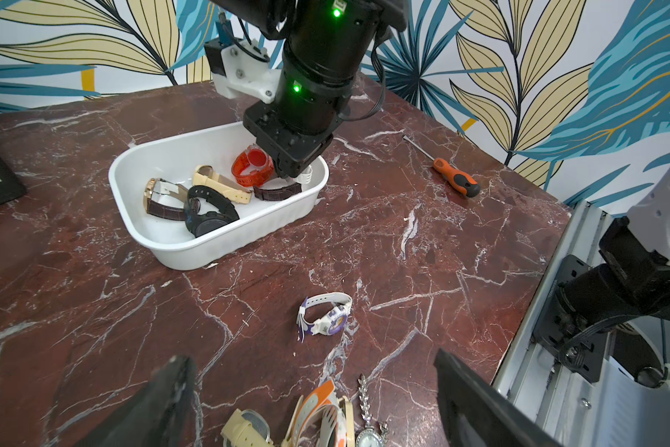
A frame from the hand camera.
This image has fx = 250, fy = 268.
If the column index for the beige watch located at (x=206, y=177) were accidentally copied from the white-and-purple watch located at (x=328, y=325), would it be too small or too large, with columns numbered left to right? Too large
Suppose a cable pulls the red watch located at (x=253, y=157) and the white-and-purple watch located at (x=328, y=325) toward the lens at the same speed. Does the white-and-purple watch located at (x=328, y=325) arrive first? Yes
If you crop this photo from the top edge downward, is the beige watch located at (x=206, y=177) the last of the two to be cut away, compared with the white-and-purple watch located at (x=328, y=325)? No
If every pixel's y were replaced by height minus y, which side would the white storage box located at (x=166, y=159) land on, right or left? Left
